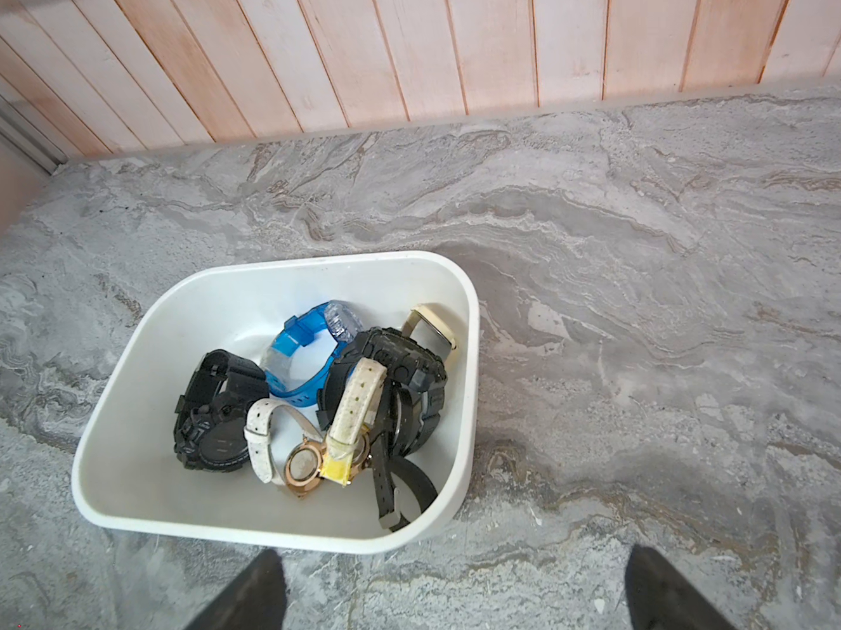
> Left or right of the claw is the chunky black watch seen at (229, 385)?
left
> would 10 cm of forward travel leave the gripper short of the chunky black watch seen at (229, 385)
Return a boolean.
true
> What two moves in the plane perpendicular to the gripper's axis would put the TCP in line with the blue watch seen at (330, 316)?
left: 9.4 cm, down: 3.8 cm
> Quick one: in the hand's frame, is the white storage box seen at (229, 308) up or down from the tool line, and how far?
down: 4.7 cm
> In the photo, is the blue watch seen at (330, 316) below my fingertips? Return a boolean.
false
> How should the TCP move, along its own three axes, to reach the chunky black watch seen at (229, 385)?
left: 15.1 cm, down: 6.5 cm, forward: 16.8 cm
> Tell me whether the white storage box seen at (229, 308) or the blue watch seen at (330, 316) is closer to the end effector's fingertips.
the blue watch
